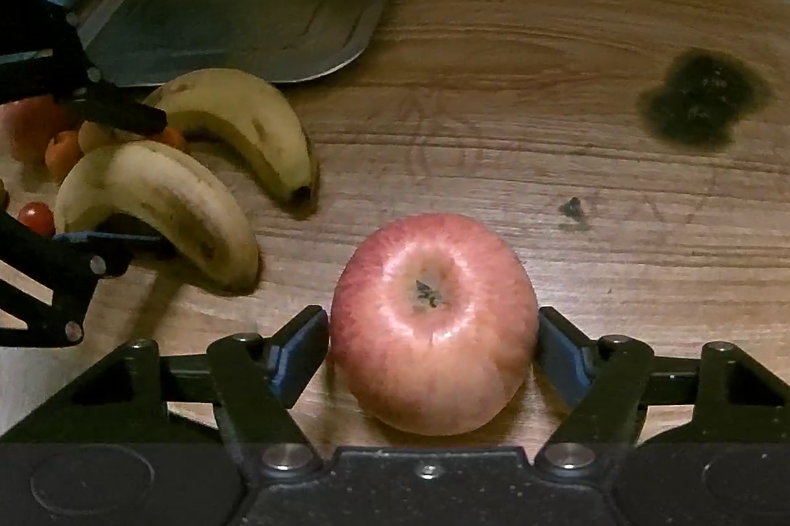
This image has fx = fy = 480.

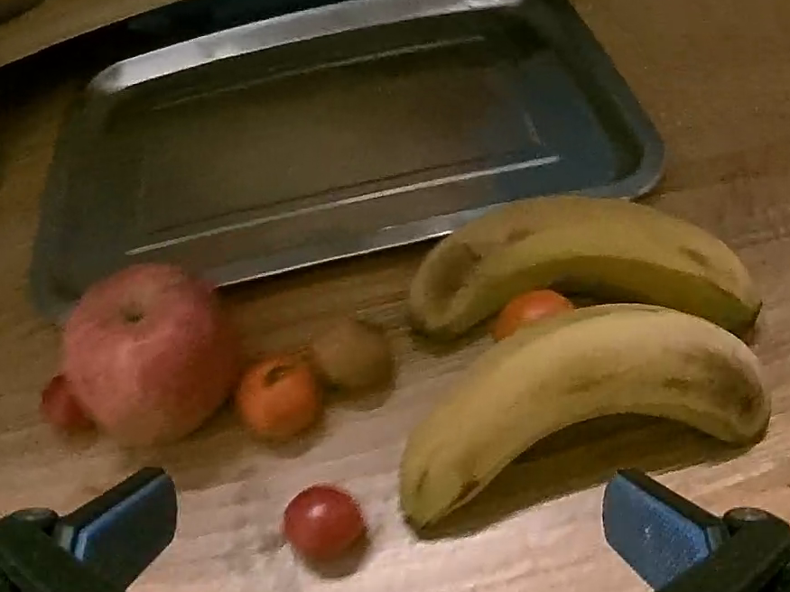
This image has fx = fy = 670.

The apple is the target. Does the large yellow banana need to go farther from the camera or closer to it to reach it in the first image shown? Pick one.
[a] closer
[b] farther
a
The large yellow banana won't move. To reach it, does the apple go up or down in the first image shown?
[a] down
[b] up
b
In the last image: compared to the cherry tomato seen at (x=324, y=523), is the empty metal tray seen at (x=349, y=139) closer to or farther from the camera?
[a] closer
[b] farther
b
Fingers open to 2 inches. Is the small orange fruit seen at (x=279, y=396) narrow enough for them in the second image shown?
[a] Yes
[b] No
a
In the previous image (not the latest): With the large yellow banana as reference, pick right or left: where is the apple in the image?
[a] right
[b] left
a
